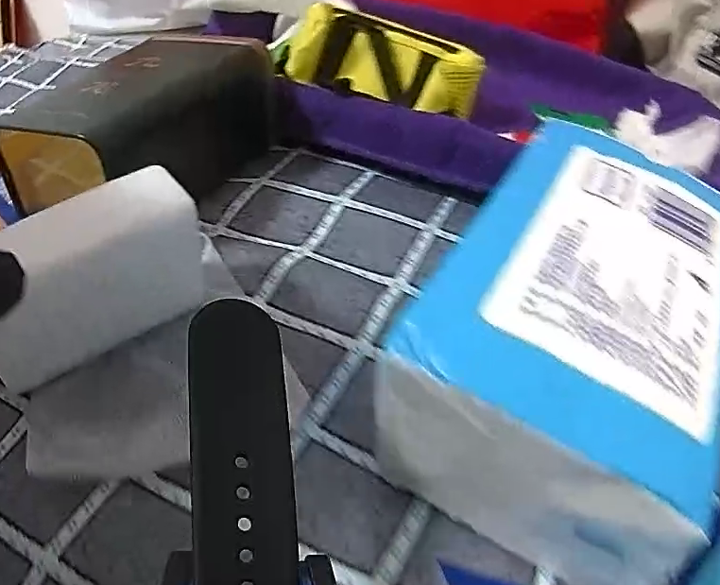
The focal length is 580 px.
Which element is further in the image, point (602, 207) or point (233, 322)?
point (602, 207)

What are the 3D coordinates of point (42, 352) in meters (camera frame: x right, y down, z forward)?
(-0.100, 0.016, 0.164)

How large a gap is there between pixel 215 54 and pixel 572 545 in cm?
25.1

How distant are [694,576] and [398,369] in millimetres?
121

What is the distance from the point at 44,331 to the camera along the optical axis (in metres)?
0.161

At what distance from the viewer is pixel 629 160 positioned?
0.207 metres

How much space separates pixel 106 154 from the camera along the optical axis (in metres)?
0.201

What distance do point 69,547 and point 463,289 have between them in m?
0.131

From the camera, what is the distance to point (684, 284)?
15.6cm

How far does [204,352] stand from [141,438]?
0.237 feet

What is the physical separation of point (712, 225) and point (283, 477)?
0.174 meters

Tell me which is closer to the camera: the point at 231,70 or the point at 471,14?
the point at 231,70

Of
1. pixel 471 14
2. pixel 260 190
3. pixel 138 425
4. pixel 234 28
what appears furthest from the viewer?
pixel 471 14

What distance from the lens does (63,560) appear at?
13.6 cm

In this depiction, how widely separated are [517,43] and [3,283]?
0.399 meters

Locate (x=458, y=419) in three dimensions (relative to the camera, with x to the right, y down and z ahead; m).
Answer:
(0.023, 0.028, 0.131)

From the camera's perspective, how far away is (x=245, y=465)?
10.6cm

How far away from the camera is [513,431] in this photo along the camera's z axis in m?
0.123

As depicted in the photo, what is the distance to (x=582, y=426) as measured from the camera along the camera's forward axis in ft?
0.390

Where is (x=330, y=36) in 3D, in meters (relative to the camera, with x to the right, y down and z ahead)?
(-0.011, -0.147, 0.311)

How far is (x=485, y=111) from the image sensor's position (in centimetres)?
35.5

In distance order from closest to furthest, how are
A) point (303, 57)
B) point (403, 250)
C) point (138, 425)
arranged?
point (138, 425), point (403, 250), point (303, 57)

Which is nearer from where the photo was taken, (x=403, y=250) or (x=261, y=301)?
(x=261, y=301)
